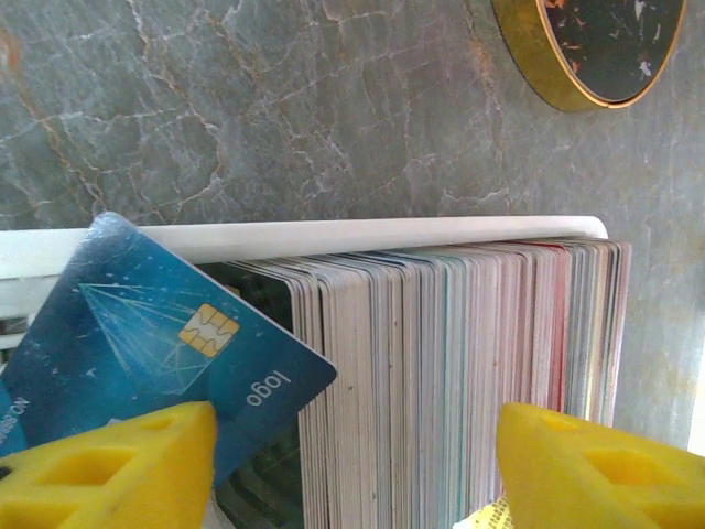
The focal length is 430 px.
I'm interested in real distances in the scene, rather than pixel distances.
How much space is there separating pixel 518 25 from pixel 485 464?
0.177 m

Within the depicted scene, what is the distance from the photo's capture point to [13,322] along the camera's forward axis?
10.9 centimetres

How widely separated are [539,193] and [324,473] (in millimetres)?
185

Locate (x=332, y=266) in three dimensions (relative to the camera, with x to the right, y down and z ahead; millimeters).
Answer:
(-6, 1, 102)

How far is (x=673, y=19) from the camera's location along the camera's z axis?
0.241 meters

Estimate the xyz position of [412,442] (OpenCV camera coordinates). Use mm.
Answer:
(15, 49, 115)

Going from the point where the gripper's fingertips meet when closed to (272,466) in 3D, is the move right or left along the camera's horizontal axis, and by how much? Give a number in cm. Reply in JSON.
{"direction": "left", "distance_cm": 2.1}

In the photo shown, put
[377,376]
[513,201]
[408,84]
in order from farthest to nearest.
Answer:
[513,201]
[408,84]
[377,376]

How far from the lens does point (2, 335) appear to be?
0.108 metres

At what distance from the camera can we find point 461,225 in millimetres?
134

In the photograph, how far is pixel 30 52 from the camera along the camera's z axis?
0.104 m

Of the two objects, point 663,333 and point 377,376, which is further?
point 663,333

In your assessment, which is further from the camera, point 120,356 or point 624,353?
point 624,353

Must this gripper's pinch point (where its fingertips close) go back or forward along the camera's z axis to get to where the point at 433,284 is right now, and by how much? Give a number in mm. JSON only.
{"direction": "forward", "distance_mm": 19}

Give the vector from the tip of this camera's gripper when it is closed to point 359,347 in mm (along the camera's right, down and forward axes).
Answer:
(0, -15, 7)

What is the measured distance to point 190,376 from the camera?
0.088 metres

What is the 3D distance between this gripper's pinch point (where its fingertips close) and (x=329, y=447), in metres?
0.012

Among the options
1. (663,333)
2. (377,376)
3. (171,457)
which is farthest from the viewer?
(663,333)

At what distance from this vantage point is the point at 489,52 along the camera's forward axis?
191 mm

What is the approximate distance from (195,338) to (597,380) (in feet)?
0.522

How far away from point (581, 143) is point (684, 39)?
14.2 centimetres

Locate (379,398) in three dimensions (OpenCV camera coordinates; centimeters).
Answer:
(0.6, 3.4, 10.6)

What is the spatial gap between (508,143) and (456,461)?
5.81 inches

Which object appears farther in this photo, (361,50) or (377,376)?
(361,50)

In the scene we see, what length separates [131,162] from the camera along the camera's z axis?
11.9 centimetres

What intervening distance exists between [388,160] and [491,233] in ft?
0.168

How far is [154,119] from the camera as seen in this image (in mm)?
121
